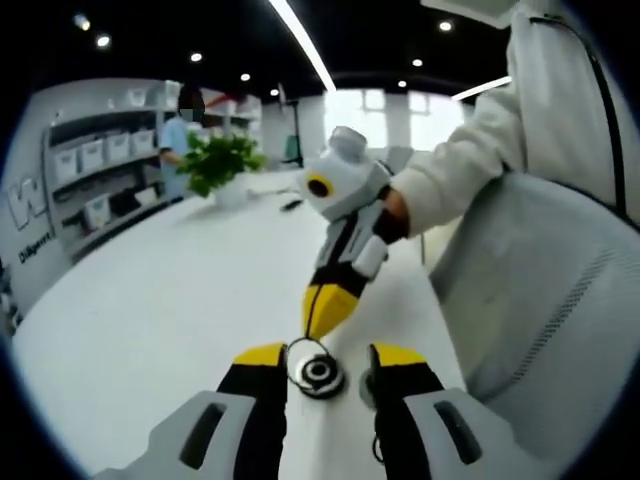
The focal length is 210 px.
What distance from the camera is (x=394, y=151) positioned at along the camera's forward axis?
3.392 feet

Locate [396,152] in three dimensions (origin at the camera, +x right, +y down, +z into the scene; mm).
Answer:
(378, -492, 1011)

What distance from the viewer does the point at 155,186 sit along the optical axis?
199.5 cm

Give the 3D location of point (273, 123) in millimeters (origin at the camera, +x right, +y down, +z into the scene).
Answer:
(-1208, -2845, 4297)

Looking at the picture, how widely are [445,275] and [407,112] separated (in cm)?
511.6

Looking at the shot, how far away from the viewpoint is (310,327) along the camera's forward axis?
16.8 cm

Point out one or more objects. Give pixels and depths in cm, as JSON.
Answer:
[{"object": "wheel", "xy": [318, 373], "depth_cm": 15.6}]

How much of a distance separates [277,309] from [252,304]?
39 mm

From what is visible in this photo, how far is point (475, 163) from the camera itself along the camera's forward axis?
7.63 inches

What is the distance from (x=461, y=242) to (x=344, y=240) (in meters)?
0.186

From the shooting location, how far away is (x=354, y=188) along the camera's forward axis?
18.7 cm

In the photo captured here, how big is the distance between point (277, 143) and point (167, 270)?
4814 mm

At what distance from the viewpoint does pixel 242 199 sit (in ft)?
2.568

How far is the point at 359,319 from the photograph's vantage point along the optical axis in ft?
0.773

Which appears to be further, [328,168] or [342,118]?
[342,118]

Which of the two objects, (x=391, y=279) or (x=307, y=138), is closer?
(x=391, y=279)

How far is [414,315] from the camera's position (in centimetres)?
23.2

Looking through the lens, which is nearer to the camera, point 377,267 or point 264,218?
point 377,267
